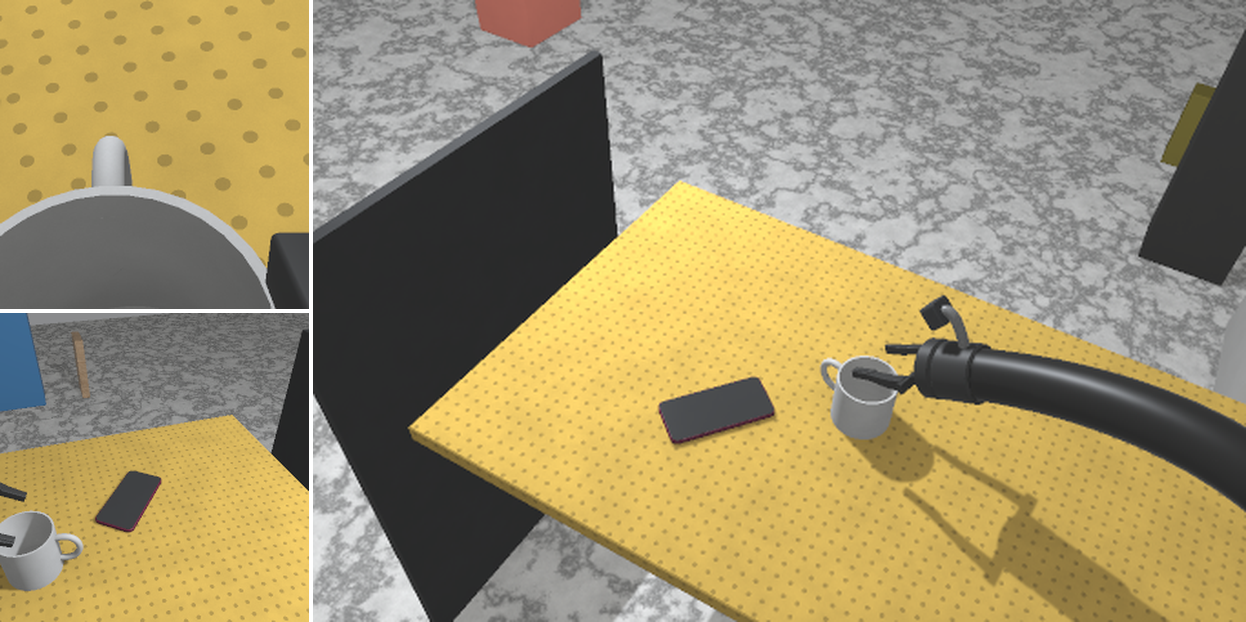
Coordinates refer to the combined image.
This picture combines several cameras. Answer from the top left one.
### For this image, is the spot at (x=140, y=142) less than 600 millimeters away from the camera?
Yes

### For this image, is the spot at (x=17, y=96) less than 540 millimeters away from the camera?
Yes

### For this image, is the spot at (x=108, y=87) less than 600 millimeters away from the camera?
Yes

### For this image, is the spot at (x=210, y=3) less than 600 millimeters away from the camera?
Yes

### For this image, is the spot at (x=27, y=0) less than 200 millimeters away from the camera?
No

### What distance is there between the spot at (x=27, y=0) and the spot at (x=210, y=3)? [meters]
0.095

